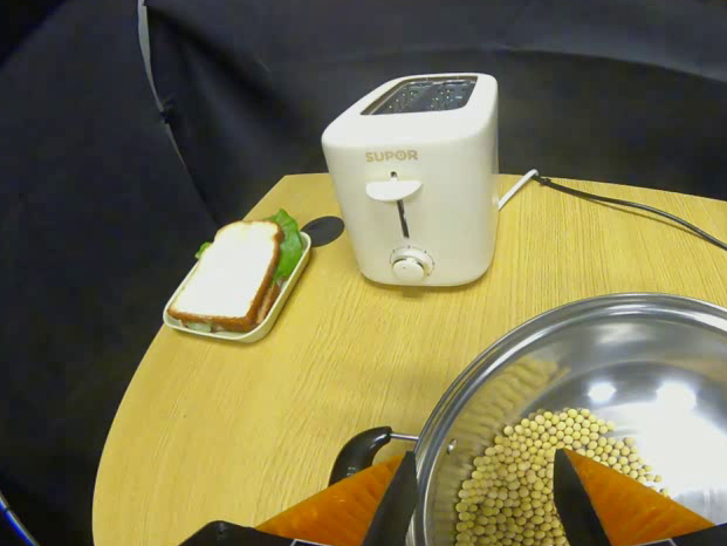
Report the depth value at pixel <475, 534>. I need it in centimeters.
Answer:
The camera is 14.6 cm from pixel <475, 534>.
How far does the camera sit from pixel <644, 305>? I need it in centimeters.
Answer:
Around 16.6 cm.
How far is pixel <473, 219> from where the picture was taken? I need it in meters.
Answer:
I'd estimate 0.272 m.
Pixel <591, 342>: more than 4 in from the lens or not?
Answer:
Yes.
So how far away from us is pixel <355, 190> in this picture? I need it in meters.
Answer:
About 0.270 m.
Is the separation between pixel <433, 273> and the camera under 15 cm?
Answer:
No.
